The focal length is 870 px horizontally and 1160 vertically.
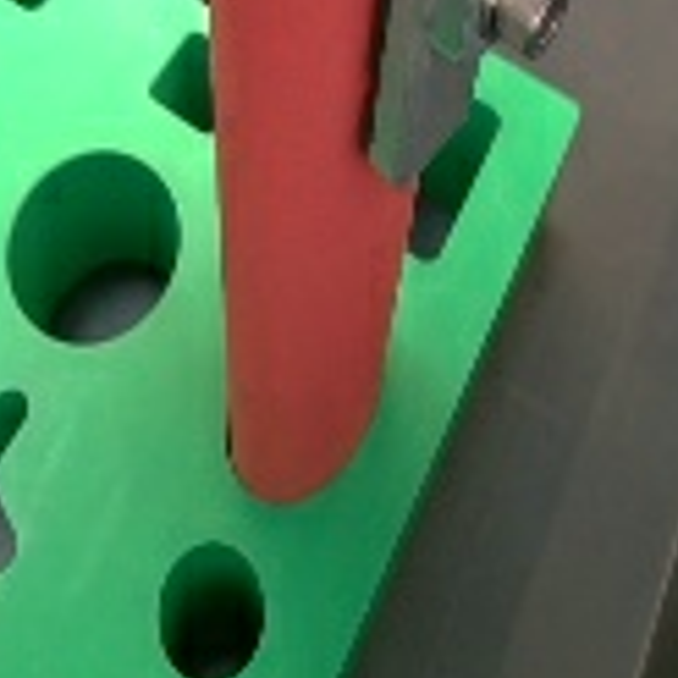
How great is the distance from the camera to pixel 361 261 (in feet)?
0.538

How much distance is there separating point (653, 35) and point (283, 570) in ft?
0.817

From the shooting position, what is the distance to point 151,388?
0.798 ft

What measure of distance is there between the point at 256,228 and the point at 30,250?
0.144 m

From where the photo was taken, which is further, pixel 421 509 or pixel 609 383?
pixel 609 383

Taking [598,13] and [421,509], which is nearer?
[421,509]

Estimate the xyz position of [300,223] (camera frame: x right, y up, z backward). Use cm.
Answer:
(-0.7, 1.5, -15.1)

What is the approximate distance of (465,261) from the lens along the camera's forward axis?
0.266 m

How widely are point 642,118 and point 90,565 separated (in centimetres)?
25.2

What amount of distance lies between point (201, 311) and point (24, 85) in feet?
0.297

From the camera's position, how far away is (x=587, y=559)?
0.288m

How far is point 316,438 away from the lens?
20.9 centimetres

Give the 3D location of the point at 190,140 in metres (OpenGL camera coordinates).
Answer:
(-0.048, 0.048, -0.274)

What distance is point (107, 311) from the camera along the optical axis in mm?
305

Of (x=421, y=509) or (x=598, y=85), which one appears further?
(x=598, y=85)

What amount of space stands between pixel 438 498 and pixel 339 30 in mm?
186

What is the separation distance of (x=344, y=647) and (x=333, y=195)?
10.7cm

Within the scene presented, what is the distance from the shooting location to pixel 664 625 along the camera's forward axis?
282 millimetres

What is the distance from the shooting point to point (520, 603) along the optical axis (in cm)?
28.1

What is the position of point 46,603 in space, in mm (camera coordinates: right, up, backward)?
(-75, -50, -220)

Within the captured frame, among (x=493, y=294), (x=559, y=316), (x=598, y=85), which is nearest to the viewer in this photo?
(x=493, y=294)

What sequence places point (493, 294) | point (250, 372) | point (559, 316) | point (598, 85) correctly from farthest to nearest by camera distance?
point (598, 85) > point (559, 316) > point (493, 294) > point (250, 372)

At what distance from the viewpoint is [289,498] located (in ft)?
0.760
